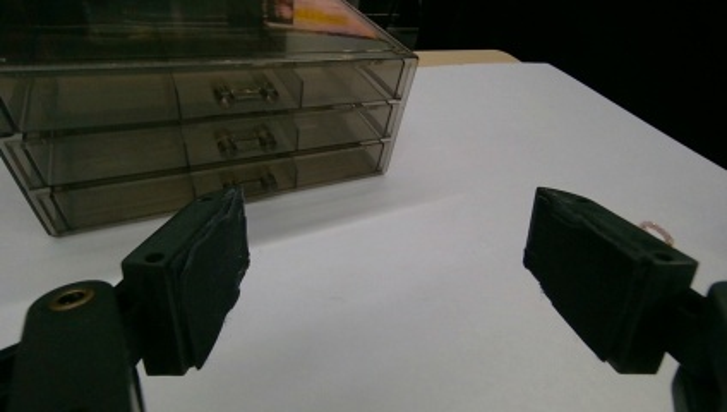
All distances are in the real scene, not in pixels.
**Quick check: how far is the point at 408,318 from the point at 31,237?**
0.227 metres

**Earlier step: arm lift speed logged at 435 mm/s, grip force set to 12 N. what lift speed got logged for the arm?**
435 mm/s

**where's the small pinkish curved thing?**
It's on the white surface, next to the right gripper finger.

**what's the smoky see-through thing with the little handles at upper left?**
a small three-drawer box

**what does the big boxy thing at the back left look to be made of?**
It looks like tinted clear plastic.

